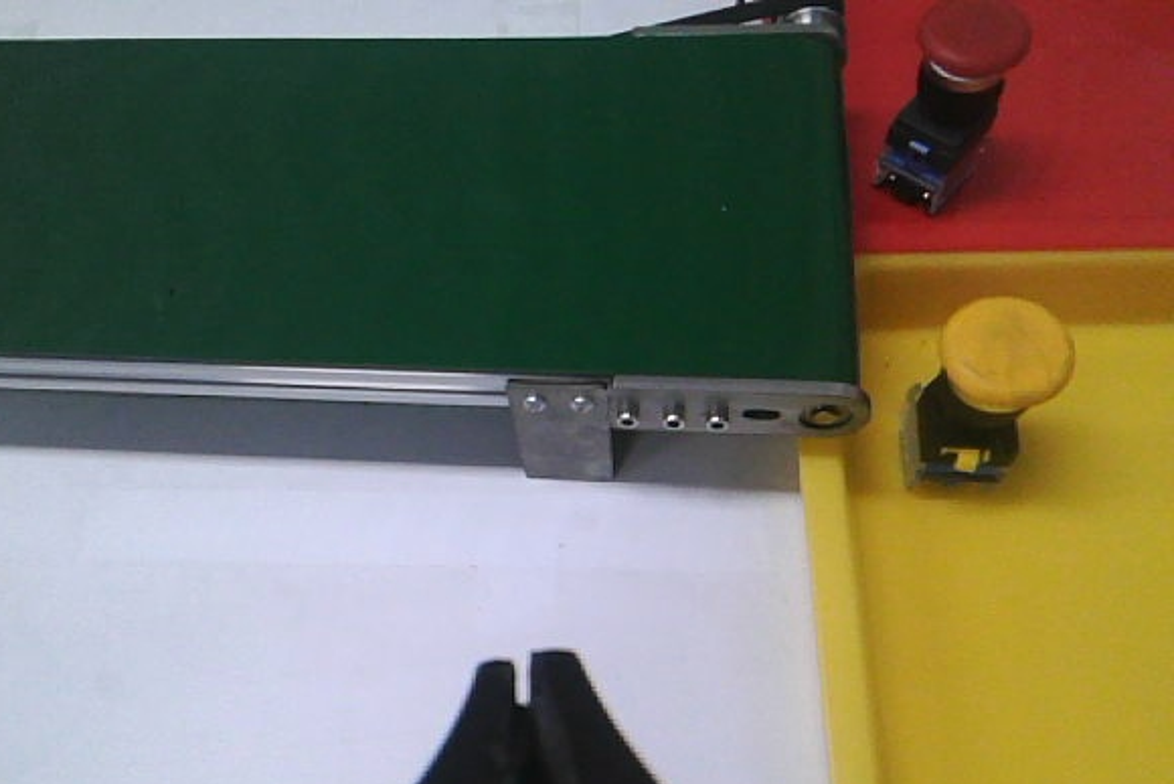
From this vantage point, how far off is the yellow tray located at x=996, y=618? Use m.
0.339
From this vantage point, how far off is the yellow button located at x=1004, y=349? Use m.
0.297
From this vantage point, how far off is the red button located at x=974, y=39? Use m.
0.351
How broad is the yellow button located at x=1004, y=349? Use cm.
3.7
